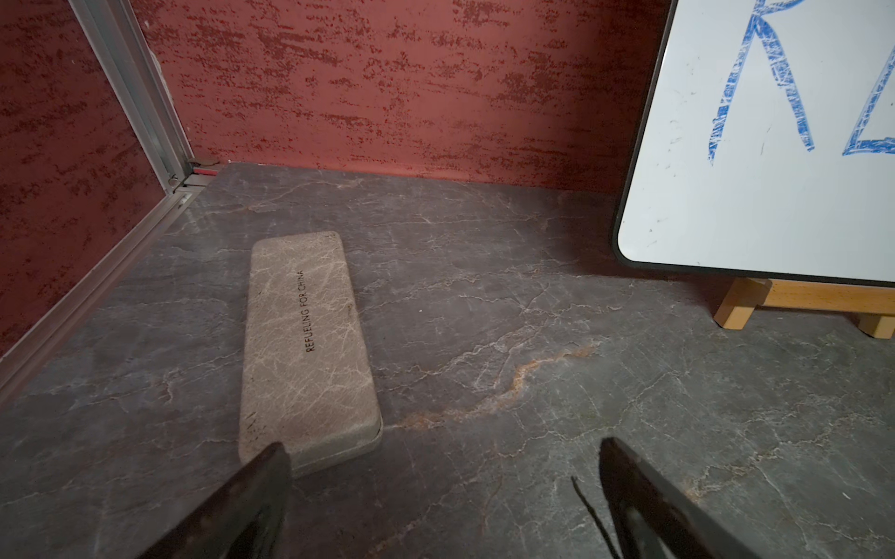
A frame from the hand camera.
sideways and up-down TCP shift to the whiteboard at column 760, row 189: Right: 0.238 m; up: 0.037 m
the whiteboard approach depth from the fingertips: 0.176 m
